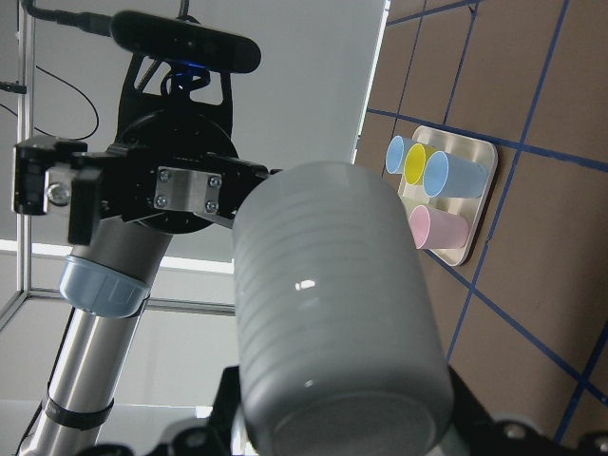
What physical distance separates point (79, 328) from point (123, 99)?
0.254 m

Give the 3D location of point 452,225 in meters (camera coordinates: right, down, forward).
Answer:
(0.246, -0.004, 0.742)

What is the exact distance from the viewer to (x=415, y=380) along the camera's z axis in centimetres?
10.8

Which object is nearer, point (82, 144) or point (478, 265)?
point (82, 144)

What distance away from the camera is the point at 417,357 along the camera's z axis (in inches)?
4.32

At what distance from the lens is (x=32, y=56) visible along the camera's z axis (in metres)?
1.147

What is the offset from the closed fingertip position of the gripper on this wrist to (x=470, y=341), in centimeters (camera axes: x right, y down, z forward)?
(25.6, 12.7, 55.8)

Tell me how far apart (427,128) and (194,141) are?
76.8cm

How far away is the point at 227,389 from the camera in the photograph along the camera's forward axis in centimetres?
13.7

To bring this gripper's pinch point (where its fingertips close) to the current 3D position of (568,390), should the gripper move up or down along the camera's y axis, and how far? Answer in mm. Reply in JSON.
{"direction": "down", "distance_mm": 139}

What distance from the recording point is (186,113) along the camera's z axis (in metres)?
0.257

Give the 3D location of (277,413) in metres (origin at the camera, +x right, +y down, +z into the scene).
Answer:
(-0.007, 0.046, 0.109)

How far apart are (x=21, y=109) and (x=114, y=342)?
106.6cm

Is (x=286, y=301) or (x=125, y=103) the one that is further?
(x=125, y=103)

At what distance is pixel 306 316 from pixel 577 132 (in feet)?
1.926

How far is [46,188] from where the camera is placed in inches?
7.10

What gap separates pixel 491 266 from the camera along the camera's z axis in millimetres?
694

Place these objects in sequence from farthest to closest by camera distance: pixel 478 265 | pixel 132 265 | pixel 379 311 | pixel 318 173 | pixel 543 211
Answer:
1. pixel 478 265
2. pixel 543 211
3. pixel 132 265
4. pixel 318 173
5. pixel 379 311

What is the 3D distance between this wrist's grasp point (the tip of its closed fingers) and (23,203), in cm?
14.2

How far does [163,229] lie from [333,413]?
0.195 metres

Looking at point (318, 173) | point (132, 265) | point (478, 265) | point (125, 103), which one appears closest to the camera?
point (318, 173)

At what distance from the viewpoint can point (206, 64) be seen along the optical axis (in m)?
0.267

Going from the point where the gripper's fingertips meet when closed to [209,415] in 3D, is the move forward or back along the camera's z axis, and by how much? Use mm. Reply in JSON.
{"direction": "back", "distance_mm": 39}

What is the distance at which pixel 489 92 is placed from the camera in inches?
29.67

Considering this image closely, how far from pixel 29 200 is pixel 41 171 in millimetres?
13

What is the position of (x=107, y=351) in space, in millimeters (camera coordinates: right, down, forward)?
(-191, 120, 426)
